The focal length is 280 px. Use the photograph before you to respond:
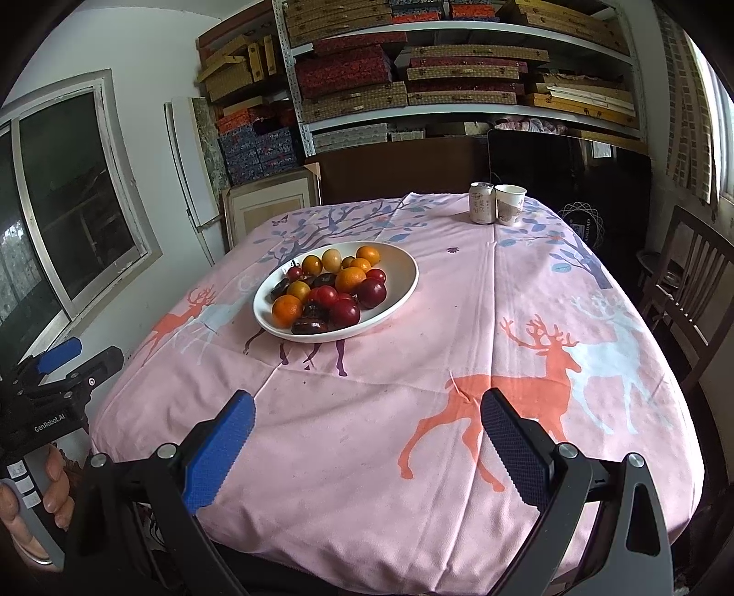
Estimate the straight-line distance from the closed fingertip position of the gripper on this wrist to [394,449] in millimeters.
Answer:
135

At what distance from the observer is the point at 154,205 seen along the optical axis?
1.080m

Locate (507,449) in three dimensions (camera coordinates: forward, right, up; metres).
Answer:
(0.082, 0.048, -0.048)

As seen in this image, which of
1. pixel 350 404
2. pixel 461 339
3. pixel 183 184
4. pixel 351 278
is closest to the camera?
pixel 350 404

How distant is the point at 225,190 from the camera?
149.9cm

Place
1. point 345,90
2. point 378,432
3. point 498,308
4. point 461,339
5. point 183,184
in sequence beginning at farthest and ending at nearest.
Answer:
point 183,184 → point 345,90 → point 498,308 → point 461,339 → point 378,432

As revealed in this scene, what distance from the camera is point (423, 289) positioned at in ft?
1.398

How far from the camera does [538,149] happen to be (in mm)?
950

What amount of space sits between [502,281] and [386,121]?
1.243m

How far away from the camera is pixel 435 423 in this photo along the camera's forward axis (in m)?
0.246

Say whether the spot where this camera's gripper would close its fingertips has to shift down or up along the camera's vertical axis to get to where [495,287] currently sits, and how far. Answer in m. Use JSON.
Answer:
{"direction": "up", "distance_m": 0.074}

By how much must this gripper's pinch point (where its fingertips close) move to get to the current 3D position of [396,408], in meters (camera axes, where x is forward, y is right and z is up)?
(0.139, 0.026, -0.058)

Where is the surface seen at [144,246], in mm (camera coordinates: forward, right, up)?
(1128, -1200, 355)

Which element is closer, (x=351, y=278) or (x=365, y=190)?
(x=351, y=278)

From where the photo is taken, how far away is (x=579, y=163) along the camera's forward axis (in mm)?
906

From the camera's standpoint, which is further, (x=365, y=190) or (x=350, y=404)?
(x=365, y=190)

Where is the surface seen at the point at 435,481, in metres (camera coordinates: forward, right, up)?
(0.196, 0.054, -0.137)

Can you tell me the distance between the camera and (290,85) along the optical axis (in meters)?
1.081

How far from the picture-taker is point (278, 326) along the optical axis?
15.32 inches

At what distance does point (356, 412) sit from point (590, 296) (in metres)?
0.372

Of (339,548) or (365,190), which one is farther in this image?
(365,190)

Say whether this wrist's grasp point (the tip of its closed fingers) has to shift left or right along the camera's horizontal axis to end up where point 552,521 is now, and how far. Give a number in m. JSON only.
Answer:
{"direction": "right", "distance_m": 0.039}

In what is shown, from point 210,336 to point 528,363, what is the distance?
46.6 centimetres

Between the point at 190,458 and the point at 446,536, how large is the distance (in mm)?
187

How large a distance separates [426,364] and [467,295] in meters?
0.144

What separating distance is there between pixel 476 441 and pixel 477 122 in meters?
1.478

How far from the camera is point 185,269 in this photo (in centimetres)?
134.1
